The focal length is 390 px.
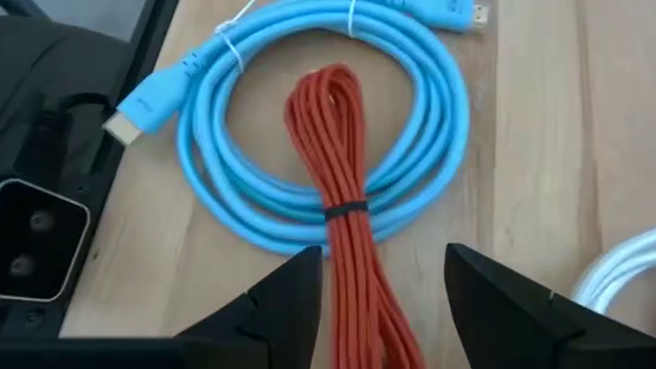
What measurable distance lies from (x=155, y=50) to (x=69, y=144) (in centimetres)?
6.8

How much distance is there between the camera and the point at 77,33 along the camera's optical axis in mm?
228

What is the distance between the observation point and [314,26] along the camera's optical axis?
7.68 inches

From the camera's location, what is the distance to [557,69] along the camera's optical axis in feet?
0.595

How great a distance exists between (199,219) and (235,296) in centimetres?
4.0

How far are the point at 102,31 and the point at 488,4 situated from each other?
216mm

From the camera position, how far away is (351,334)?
5.00 inches

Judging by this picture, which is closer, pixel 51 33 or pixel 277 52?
pixel 277 52

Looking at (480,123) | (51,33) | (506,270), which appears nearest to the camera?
(506,270)

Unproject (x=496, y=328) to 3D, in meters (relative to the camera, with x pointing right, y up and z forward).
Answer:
(0.034, -0.029, 0.073)

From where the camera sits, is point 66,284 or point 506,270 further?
point 66,284

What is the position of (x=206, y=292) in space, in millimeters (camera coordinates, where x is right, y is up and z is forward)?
(-53, -47, 167)

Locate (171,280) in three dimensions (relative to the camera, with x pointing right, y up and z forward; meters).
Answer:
(-0.069, -0.043, 0.171)

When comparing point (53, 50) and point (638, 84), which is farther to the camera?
point (53, 50)

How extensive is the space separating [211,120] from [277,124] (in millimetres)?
31

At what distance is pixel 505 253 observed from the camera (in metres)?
0.156

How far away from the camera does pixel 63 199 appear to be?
0.532 feet

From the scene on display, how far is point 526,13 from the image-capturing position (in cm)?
19.4

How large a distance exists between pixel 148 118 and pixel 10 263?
7.6cm

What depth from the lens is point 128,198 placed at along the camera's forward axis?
0.614 ft

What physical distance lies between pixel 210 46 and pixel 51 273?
12.0 centimetres

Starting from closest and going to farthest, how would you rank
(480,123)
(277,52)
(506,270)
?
(506,270)
(480,123)
(277,52)

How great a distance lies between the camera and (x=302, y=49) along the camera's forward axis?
0.203 meters
